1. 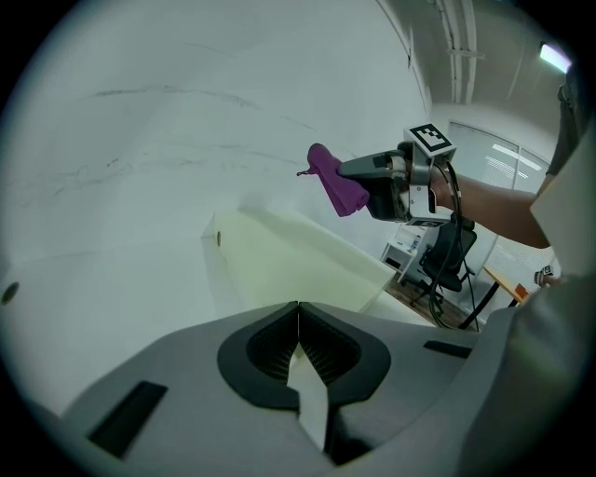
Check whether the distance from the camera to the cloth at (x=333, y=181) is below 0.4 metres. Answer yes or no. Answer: Yes
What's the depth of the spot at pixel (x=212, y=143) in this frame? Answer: 0.233 metres
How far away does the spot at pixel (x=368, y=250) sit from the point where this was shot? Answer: 1.229 metres
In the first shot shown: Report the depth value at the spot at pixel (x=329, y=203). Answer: 0.555 metres
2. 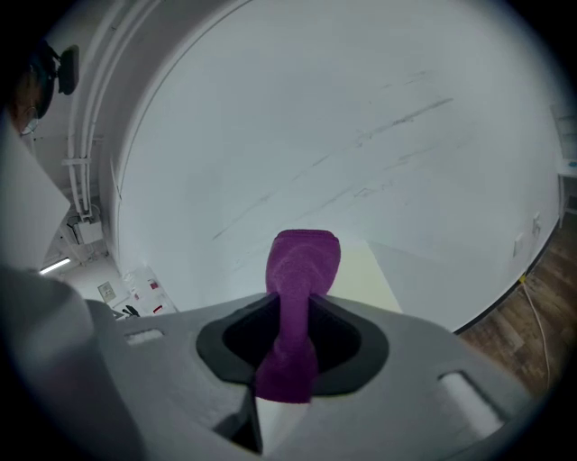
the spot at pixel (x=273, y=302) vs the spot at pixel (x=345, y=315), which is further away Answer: The spot at pixel (x=273, y=302)
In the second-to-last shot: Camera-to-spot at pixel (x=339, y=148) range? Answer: 0.458 metres
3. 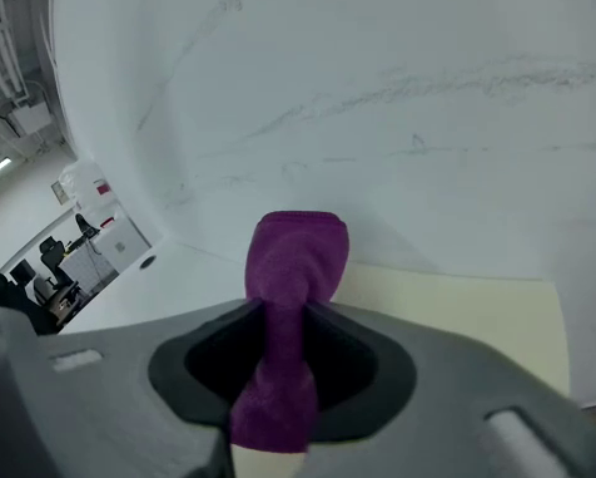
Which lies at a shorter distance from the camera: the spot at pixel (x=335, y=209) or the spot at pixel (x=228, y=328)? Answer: The spot at pixel (x=228, y=328)
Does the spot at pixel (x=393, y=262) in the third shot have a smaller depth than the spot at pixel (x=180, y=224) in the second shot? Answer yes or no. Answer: Yes
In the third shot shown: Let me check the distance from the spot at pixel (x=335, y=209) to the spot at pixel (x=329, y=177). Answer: 0.030 metres
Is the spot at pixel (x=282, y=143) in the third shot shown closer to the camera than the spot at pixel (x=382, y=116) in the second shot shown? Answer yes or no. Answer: Yes
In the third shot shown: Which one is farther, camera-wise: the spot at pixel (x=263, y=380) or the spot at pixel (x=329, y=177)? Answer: The spot at pixel (x=329, y=177)
